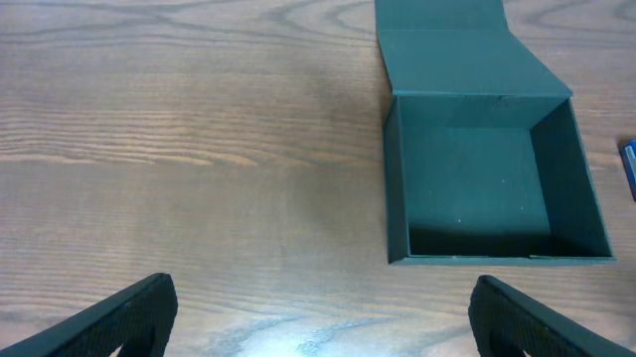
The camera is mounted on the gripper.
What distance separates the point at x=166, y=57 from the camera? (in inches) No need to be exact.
Roughly 19 inches.
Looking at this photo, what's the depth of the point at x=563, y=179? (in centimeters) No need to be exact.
Roughly 36 centimeters from the viewpoint.
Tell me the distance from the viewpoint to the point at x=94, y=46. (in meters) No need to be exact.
The depth is 0.49 meters.
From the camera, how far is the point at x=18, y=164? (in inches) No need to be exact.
The camera is 17 inches from the point at x=18, y=164.
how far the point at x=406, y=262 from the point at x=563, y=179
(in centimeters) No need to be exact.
It's about 21 centimeters.
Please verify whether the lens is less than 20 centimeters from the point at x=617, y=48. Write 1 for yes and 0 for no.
0
